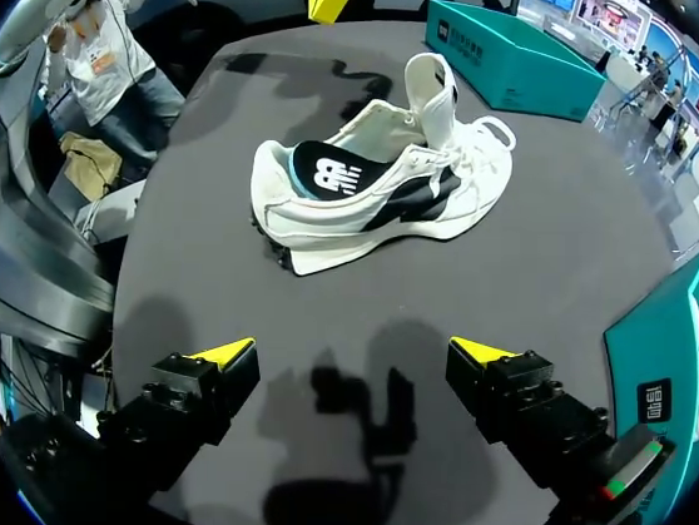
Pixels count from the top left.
> Estimate the camera's range to the shoe @ (x=372, y=191). In mm, please. Return JSON.
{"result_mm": 184}
> Point (x=232, y=298) is how far from the camera (mm)? Return JSON.
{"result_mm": 252}
> How far is point (x=343, y=172) from where the picture was taken (mm)? Return JSON.
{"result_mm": 214}
> Along the viewing direction, how far away is point (x=481, y=60) (mm)? Return JSON.
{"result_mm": 338}
> Looking at this photo, is point (x=273, y=422) or point (x=534, y=207) farther from where the picture was taken? Return JSON.
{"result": "point (x=534, y=207)"}
